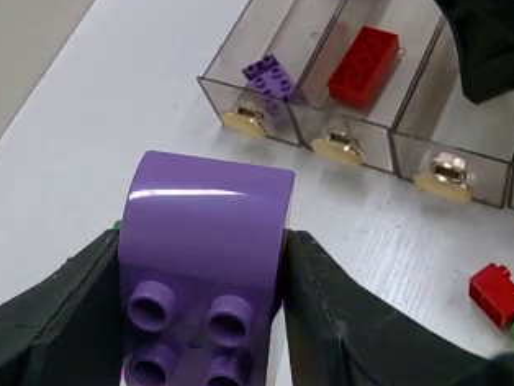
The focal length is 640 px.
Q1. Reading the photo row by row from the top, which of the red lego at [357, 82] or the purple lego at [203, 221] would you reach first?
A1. the red lego

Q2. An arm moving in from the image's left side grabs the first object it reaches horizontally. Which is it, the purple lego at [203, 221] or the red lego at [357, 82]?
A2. the purple lego

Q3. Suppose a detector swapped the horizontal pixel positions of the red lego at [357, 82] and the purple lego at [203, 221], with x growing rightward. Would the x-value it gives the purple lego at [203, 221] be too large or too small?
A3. too large

